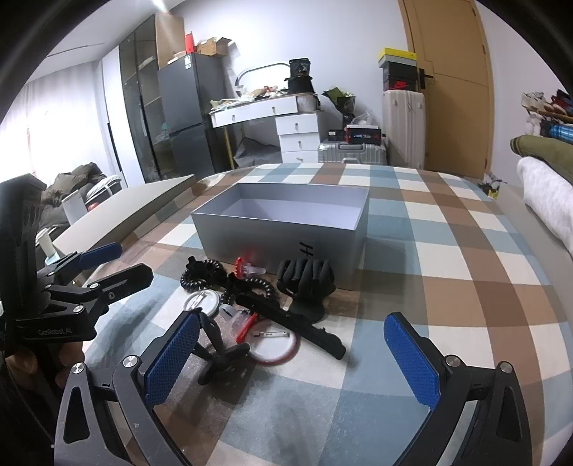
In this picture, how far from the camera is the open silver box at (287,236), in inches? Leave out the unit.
7.5
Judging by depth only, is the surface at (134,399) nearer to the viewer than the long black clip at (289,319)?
Yes
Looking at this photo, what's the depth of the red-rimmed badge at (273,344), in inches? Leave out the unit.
6.3
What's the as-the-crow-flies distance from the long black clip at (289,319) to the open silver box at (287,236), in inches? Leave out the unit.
2.8
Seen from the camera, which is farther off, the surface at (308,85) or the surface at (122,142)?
surface at (122,142)
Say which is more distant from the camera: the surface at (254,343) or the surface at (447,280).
surface at (447,280)
